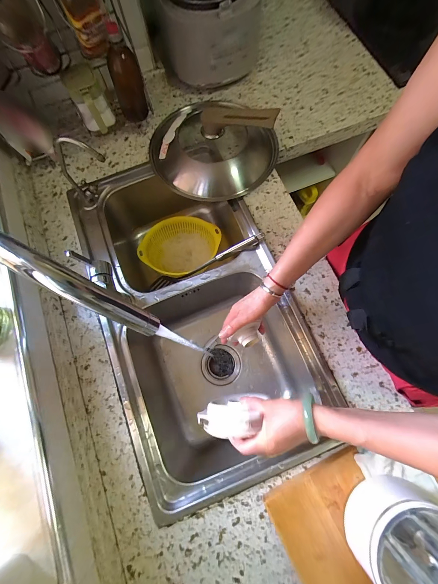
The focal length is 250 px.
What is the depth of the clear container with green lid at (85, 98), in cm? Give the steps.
Opposite edges: (71, 66), (107, 133)
Real span ≈ 17.4 cm
Apparent span = sqrt((107 - 71)^2 + (133 - 66)^2) = 76 px
Depth = focal length * real span / apparent span = 250 * 17.4 / 76 = 57.2 cm
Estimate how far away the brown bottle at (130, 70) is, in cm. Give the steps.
Opposite edges: (108, 18), (140, 122)
Real span ≈ 24.2 cm
Apparent span = sqrt((140 - 108)^2 + (122 - 18)^2) = 109 px
Depth = focal length * real span / apparent span = 250 * 24.2 / 109 = 55.5 cm
